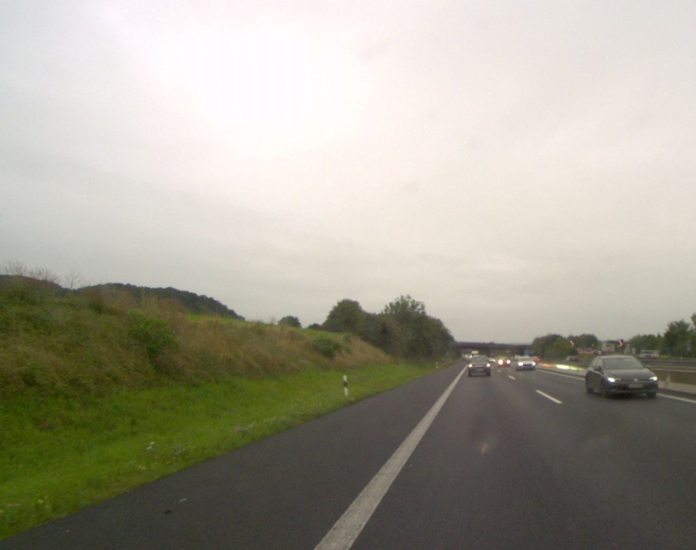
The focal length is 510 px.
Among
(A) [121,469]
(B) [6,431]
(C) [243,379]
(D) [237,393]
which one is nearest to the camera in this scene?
(A) [121,469]

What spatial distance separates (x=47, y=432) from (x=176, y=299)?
12.1 metres

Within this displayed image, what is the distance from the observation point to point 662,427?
9414mm

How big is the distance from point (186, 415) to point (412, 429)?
248 inches

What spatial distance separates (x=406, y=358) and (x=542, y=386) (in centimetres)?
4136

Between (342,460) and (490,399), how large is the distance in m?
10.7

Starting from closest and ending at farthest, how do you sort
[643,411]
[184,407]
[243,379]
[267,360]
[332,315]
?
1. [643,411]
2. [184,407]
3. [243,379]
4. [267,360]
5. [332,315]

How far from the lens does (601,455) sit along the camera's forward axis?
7.16 m

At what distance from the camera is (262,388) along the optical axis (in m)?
20.1

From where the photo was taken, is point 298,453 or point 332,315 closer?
point 298,453

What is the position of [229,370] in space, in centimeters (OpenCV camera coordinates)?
(-415, 363, 2005)

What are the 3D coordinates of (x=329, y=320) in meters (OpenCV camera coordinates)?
(-1.65, 5.62, 63.23)

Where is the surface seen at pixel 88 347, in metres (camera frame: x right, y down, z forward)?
(-6.38, 2.00, 14.84)

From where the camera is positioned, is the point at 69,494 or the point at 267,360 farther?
the point at 267,360

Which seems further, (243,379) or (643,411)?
(243,379)

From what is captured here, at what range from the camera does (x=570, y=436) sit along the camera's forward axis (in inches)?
361

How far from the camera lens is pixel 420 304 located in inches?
3094

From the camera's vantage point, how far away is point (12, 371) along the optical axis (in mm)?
11747

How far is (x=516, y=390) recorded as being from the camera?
21590mm

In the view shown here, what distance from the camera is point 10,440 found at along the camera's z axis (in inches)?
389

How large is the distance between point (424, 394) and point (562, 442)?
43.7 feet

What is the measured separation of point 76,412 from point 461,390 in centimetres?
1575

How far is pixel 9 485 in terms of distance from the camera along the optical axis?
8.06 meters
